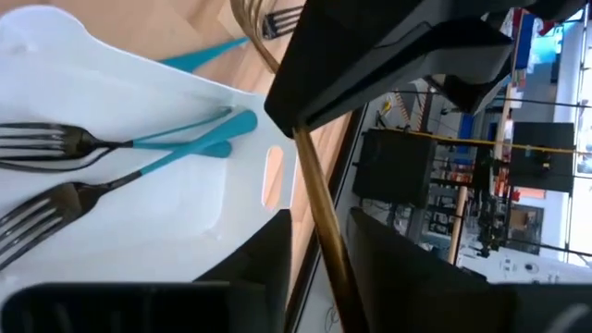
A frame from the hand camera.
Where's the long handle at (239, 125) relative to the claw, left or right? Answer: left
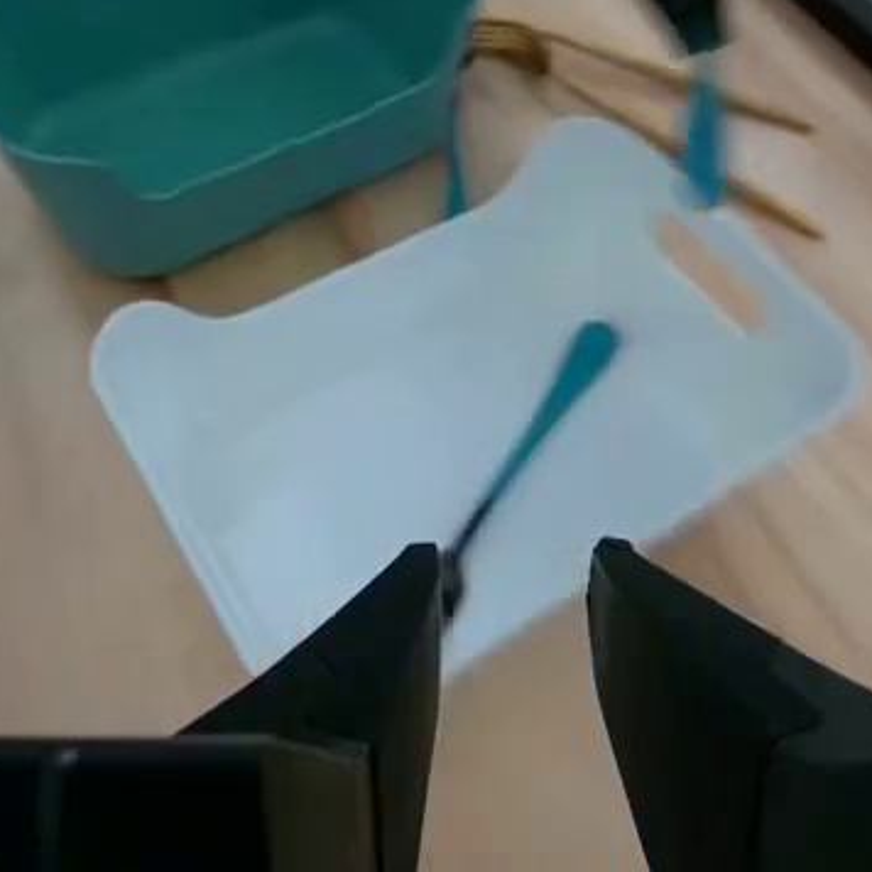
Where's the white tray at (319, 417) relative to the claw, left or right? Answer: left
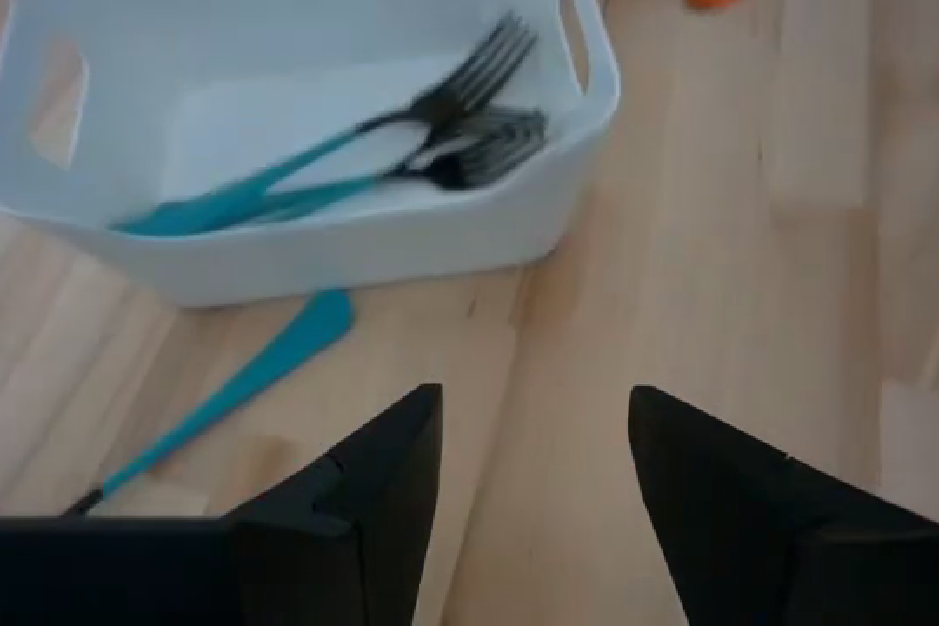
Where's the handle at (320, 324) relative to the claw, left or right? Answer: left
